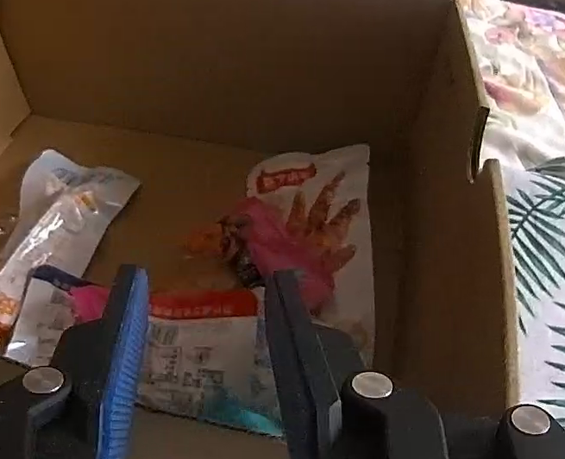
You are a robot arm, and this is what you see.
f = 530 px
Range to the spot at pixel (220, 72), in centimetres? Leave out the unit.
30.8
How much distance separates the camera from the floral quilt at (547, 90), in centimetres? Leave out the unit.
89.1
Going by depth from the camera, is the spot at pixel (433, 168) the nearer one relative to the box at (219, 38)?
Yep
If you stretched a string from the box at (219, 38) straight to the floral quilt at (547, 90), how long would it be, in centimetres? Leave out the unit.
81.9
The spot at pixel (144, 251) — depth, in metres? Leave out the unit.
0.287
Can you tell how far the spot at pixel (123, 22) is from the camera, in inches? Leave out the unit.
11.6
